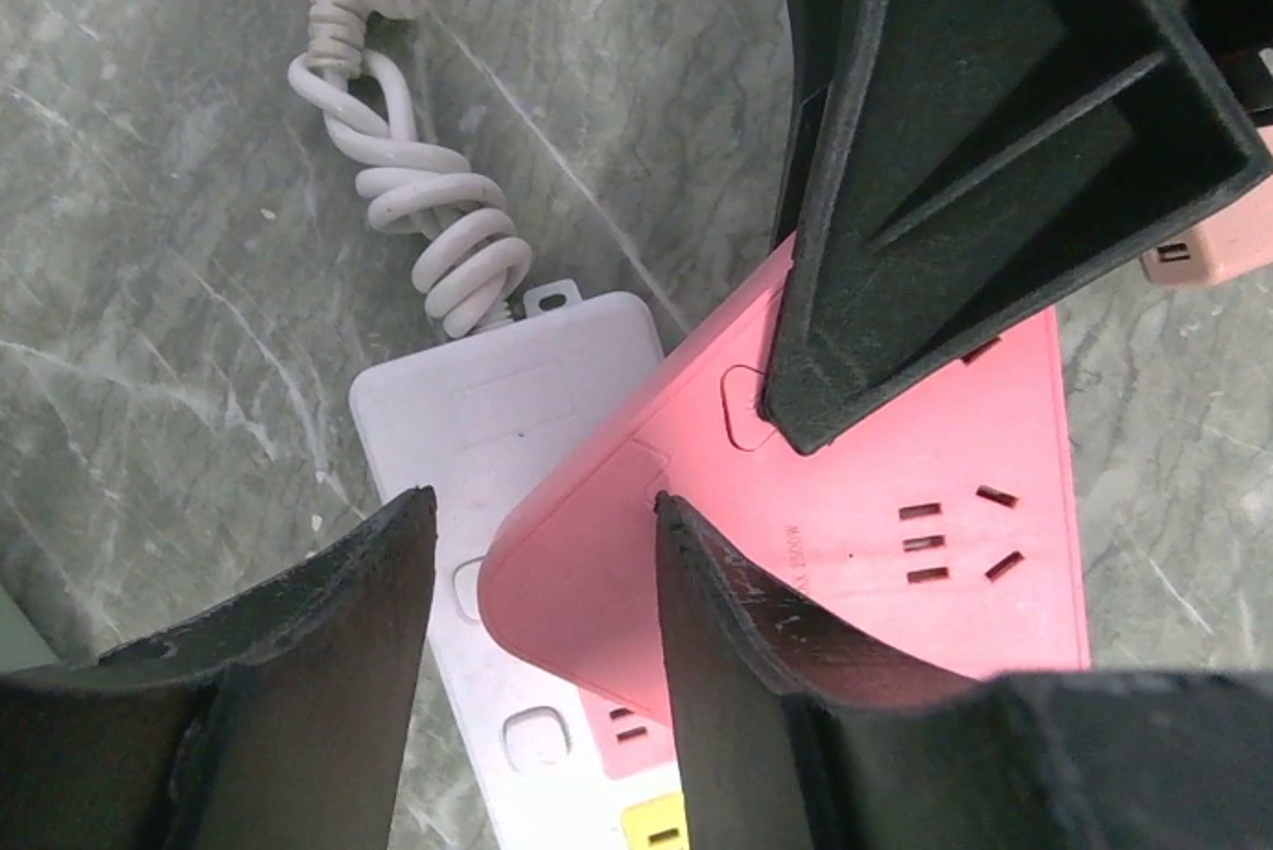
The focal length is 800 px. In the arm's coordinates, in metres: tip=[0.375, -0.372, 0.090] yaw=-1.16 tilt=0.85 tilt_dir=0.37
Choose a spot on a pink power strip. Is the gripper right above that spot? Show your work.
Pink power strip: pixel (912, 526)
Spot straight below the gripper: (544, 500)
Error right in the image ≈ 0.069 m
Error up in the image ≈ -0.004 m
Image right, in the arm's axes = (cos(yaw), sin(yaw)) = (cos(-1.16), sin(-1.16)) = (0.399, -0.917)
Image up, in the arm's axes = (-sin(yaw), cos(yaw)) = (0.917, 0.399)
Move = error right × image right + error up × image up = 0.069 × (0.399, -0.917) + (-0.004) × (0.917, 0.399) = (0.024, -0.065) m
New position = tip + move = (0.375, -0.372) + (0.024, -0.065) = (0.399, -0.437) m
Distance to move = √(0.024² + (-0.065)²) = 0.069 m
Lined up (within 0.02 m)? 0.069 ≥ 0.02, so no
